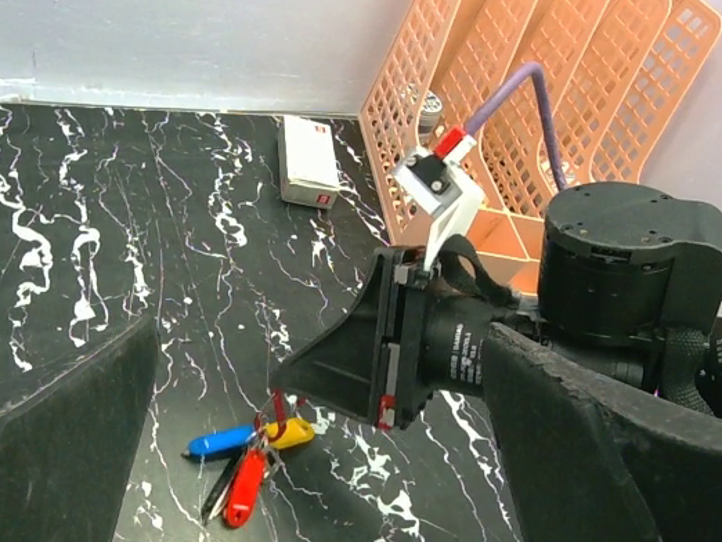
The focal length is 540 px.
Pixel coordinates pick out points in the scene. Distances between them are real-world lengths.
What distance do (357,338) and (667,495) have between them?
0.786 ft

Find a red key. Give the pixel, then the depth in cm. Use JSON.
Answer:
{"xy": [245, 484], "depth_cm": 34.8}

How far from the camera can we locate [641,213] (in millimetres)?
230

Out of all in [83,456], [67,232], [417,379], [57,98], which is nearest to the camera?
[83,456]

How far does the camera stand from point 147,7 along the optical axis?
1.708 ft

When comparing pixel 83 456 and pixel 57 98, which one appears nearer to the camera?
pixel 83 456

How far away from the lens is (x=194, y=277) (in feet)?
1.496

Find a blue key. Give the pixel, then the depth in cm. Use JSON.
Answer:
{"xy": [221, 440], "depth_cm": 36.5}

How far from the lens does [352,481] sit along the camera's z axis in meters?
0.397

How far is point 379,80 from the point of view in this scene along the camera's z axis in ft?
2.224

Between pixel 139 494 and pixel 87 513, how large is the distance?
0.262 m

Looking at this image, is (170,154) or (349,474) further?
(170,154)

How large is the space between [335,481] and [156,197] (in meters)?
0.300

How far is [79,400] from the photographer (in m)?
0.099

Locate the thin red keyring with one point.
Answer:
(278,408)

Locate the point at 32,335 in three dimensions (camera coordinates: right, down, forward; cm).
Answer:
(-23.3, 4.6, 36.7)

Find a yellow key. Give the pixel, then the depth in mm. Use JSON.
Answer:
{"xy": [291, 432], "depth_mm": 386}

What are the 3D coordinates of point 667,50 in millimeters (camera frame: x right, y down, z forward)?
(371, -268, 675)

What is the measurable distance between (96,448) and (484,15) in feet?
2.125

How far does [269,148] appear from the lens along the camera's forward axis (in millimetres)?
608

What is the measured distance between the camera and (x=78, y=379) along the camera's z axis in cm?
9.9
